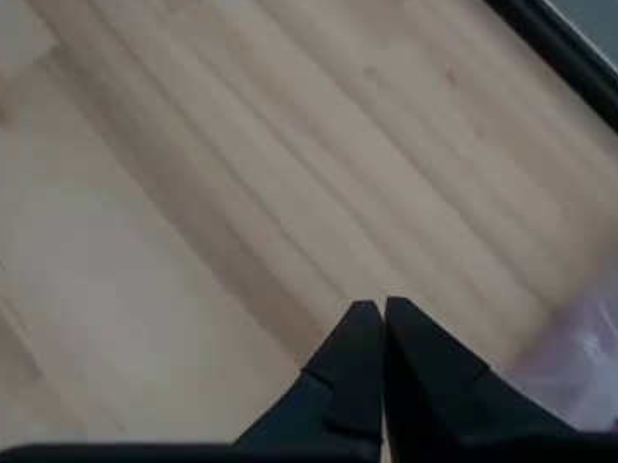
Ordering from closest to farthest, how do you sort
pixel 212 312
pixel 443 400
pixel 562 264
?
pixel 443 400 → pixel 212 312 → pixel 562 264

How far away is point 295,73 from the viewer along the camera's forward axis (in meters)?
0.377

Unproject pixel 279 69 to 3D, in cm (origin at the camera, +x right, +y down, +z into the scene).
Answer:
(-2.0, -10.9, 37.6)

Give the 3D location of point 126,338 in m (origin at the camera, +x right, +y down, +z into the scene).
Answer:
(-0.107, 0.063, 0.329)

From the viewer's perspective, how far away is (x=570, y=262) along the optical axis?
369mm

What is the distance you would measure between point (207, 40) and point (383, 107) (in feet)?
0.417

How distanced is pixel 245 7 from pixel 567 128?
0.789 ft

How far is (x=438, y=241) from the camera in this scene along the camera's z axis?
14.25 inches

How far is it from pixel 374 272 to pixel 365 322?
263mm

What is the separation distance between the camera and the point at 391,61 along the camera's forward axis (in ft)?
1.269

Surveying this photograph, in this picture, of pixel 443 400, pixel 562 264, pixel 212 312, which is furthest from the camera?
pixel 562 264

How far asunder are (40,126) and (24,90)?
27 mm

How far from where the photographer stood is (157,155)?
355 mm

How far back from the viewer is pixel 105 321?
33.0 centimetres

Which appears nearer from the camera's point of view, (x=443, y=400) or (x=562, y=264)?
(x=443, y=400)

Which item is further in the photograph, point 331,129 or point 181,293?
point 331,129

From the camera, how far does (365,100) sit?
0.378 metres

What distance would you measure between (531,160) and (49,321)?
1.068 feet

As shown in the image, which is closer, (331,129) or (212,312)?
(212,312)

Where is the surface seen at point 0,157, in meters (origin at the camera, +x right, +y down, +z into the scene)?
(-0.190, -0.046, 0.344)

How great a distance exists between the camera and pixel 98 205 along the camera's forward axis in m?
0.344

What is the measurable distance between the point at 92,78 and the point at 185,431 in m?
0.229

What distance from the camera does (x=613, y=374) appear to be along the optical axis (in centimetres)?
20.4
